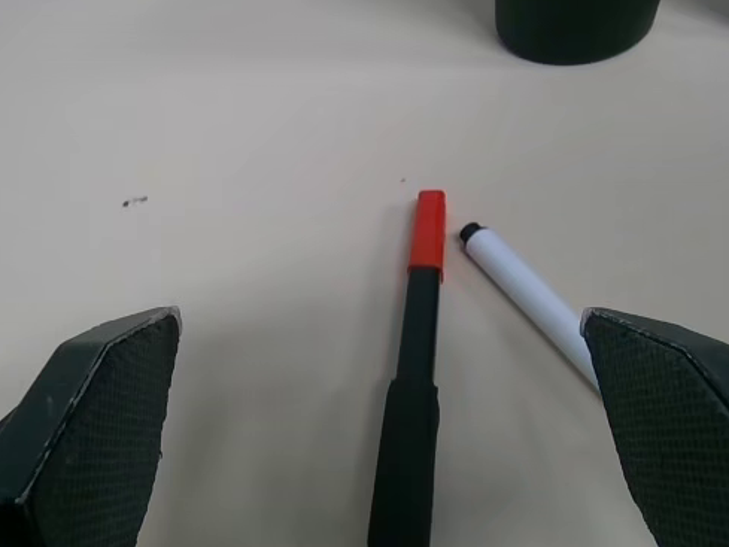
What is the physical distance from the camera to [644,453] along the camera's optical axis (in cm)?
8.6

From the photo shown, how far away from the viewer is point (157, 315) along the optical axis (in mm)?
94

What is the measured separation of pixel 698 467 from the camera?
74mm

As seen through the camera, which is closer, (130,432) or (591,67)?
(130,432)

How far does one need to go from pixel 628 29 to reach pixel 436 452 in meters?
0.175

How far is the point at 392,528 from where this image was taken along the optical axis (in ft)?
0.399

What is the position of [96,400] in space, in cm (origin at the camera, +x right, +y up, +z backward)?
(-3.2, -1.5, -6.8)

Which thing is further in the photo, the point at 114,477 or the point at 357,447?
the point at 357,447

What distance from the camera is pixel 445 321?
0.538 feet

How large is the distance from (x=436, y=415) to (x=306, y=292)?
0.055m

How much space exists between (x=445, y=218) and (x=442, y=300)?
31mm

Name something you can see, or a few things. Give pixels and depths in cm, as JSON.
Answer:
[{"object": "white black-capped marker", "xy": [525, 300], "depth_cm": 16.0}, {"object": "black red-capped marker", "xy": [406, 424], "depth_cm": 13.6}]

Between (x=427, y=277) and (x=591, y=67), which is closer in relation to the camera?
(x=427, y=277)

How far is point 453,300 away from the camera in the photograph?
0.168 m

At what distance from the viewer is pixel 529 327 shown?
0.159m

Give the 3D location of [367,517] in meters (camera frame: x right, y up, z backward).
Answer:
(0.001, -0.055, -0.132)

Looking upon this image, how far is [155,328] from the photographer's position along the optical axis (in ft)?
0.299

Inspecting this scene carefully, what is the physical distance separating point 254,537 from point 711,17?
0.242 m
